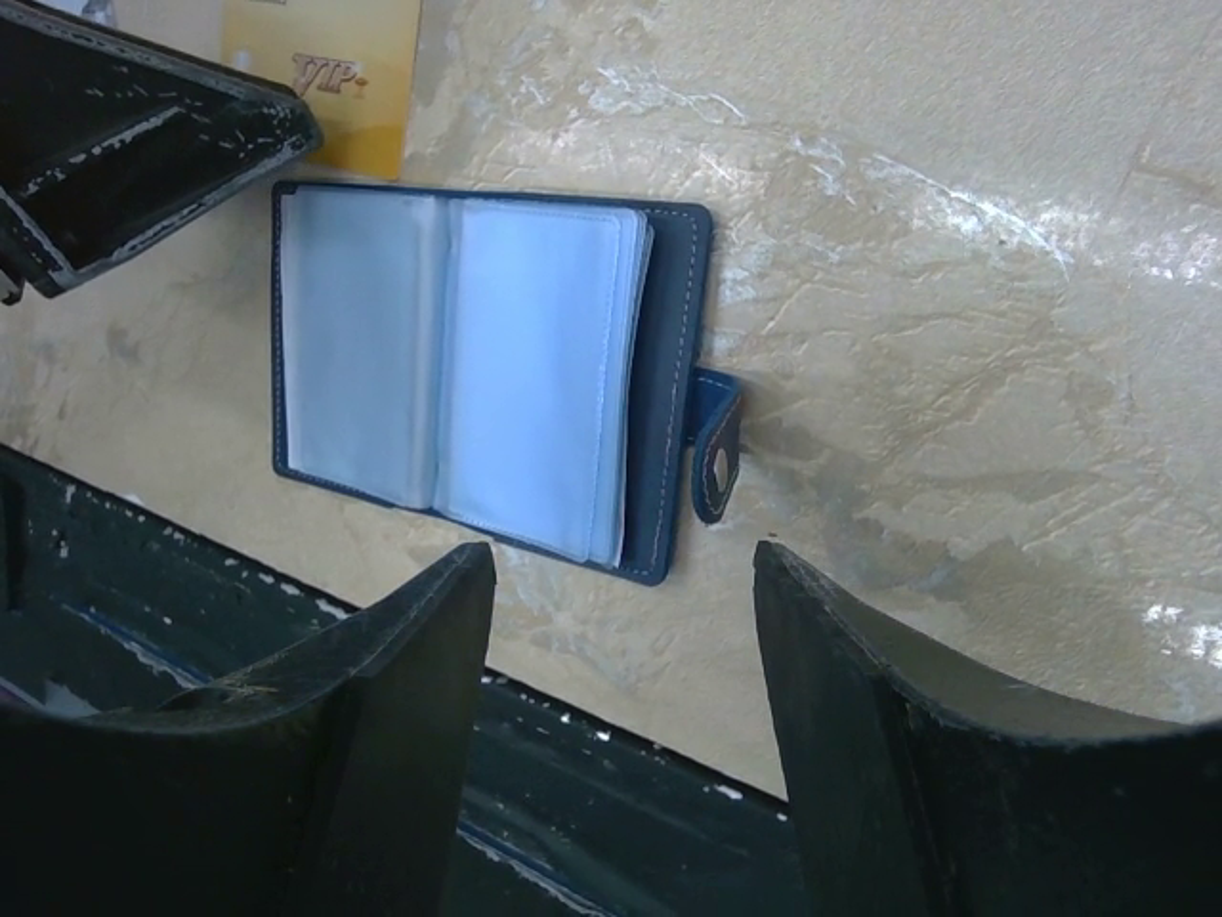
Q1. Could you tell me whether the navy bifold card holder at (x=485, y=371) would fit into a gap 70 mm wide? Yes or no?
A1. No

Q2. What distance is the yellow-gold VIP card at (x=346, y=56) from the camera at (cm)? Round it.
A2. 23 cm

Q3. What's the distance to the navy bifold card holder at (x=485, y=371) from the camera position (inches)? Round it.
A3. 9 in

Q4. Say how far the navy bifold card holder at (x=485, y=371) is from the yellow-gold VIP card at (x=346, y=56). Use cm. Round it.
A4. 11 cm

